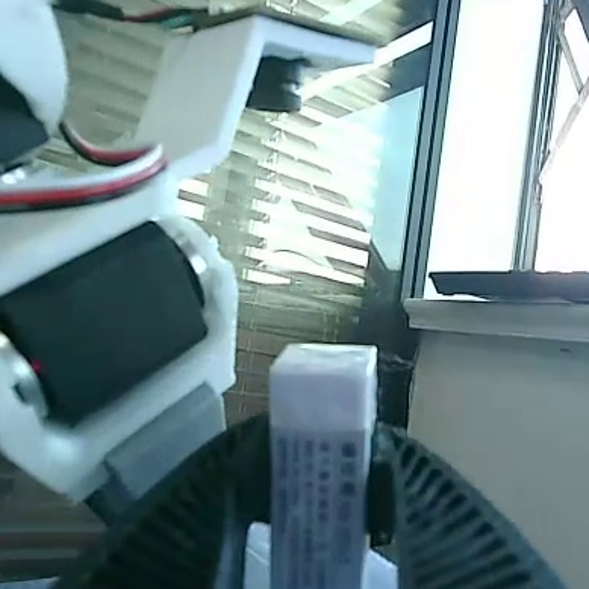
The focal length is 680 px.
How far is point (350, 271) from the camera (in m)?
0.754
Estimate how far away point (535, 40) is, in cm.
83.7
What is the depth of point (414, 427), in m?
0.745
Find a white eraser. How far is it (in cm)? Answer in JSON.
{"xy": [323, 518], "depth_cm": 11.3}
